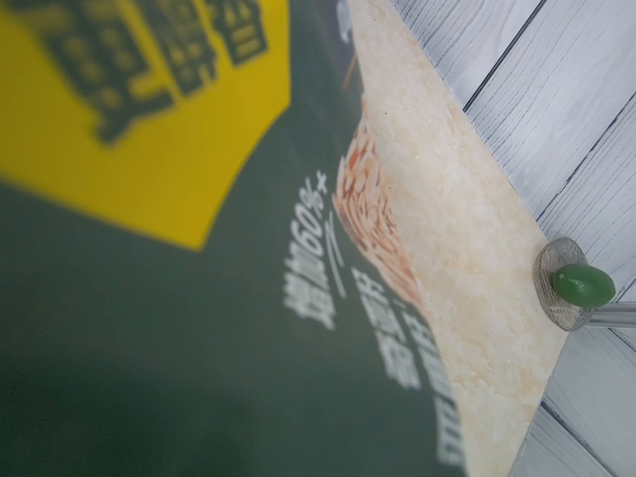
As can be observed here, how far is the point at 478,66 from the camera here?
39.6 cm

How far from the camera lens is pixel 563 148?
39.0 centimetres

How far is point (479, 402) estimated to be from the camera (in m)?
0.342

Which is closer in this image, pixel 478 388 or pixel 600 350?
pixel 478 388

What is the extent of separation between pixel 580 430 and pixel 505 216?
308 mm

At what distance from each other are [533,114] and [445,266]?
0.817 ft

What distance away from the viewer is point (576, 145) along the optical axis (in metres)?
0.379

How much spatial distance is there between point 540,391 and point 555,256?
20.6 centimetres

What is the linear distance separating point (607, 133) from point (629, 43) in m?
0.096

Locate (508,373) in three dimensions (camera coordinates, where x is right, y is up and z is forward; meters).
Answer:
(0.272, -0.180, 0.366)

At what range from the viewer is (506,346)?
37.4 cm

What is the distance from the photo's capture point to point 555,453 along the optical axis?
1.195 ft

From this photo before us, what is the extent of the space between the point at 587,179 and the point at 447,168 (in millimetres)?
211

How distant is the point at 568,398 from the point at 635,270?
216 millimetres

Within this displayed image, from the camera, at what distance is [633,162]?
355 millimetres

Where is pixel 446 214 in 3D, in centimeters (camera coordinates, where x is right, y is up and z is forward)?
(18.5, 3.2, 38.1)

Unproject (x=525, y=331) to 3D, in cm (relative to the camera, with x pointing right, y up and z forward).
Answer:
(31.5, -13.1, 39.1)

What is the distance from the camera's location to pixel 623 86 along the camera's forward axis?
32.7 cm

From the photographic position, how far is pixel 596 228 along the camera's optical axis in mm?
414

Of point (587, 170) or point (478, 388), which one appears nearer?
point (478, 388)

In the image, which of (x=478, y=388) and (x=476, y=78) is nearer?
(x=478, y=388)
